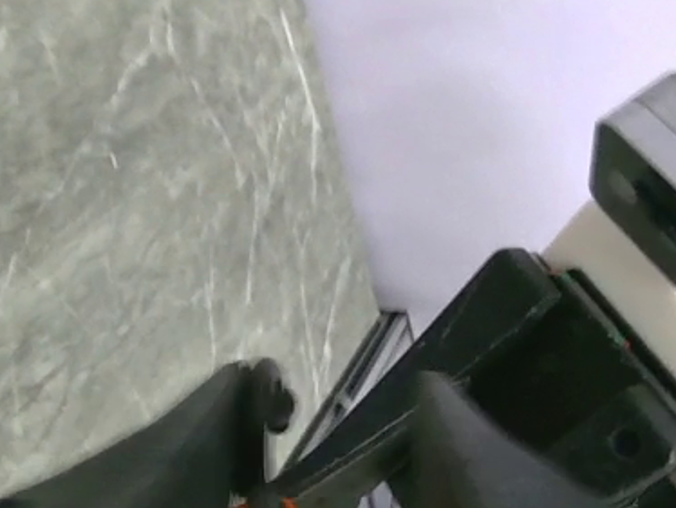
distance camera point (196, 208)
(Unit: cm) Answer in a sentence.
The camera depth at point (196, 208) is 46.6 centimetres.
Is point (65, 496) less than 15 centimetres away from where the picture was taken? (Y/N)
Y.
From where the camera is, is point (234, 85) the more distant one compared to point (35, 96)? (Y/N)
Y.
